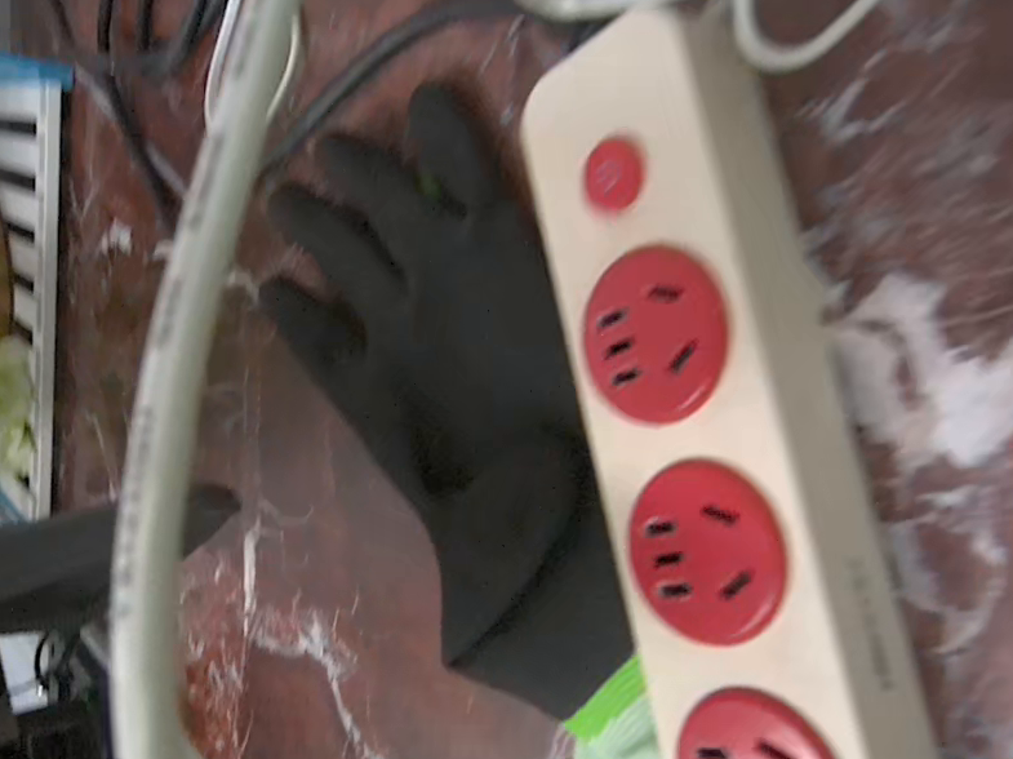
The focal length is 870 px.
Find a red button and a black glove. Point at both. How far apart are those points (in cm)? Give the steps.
Red button: pixel (612, 172), depth ~ 19.6 cm
Black glove: pixel (431, 344), depth ~ 26.7 cm
Gap in the image plane ~ 4.7 cm
Depth gap = 26.7 - 19.6 = 7.1 cm
Straight-line distance = sqrt(gap in the image plane**2 + depth gap**2) = sqrt(4.7**2 + 7.1**2) = 8.5 cm
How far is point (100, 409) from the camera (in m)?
0.535
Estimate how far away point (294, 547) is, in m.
0.368
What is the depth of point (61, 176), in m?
0.566
